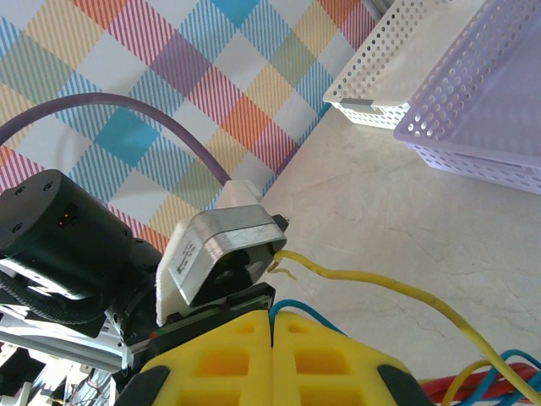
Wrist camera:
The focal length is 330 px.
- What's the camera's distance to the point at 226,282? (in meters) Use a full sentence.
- Measured from the camera, the point at 226,282 is 0.163 meters away.
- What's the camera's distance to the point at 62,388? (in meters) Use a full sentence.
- Measured from the camera, the point at 62,388 is 1.005 meters away.
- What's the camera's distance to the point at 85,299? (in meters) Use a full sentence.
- Measured from the camera, the point at 85,299 is 0.198 meters away.
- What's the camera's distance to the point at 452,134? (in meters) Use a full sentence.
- Measured from the camera, the point at 452,134 is 0.450 meters away.
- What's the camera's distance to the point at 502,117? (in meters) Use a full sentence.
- Measured from the camera, the point at 502,117 is 0.411 meters away.
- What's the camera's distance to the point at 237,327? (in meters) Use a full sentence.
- Measured from the camera, the point at 237,327 is 0.080 meters away.
